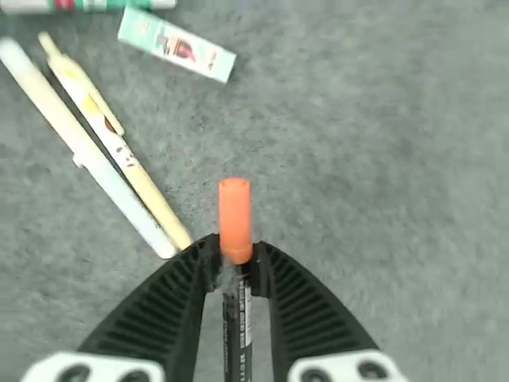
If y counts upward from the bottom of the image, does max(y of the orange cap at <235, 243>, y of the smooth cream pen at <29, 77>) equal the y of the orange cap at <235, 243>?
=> no
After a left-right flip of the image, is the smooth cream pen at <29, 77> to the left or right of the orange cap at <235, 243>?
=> right
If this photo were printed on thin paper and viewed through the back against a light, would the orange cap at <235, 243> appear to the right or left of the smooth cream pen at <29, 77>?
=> left
